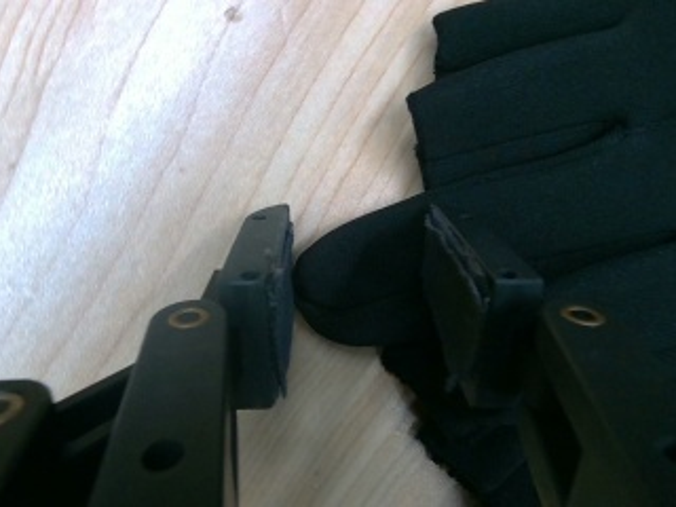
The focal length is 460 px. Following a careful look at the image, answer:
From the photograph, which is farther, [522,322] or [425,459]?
[425,459]

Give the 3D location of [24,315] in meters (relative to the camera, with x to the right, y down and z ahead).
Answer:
(-0.070, 0.014, 0.100)

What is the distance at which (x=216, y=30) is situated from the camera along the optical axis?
11.2 cm

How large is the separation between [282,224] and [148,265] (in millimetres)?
36

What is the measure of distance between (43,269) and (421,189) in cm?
9.1

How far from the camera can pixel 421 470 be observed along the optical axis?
11.2 centimetres

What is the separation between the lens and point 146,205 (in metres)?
0.11

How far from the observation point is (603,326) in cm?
6.8

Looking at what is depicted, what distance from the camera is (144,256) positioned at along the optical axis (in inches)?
4.15

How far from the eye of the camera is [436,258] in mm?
88

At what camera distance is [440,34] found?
112 millimetres

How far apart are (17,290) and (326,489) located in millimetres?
84

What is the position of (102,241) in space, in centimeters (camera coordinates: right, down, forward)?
(-5.4, -0.3, 10.4)

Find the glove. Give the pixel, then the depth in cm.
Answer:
(358, 286), 9.5 cm

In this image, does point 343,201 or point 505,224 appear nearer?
point 505,224

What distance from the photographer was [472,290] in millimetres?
74

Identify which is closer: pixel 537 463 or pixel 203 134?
pixel 537 463

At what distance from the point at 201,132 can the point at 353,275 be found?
5.2cm
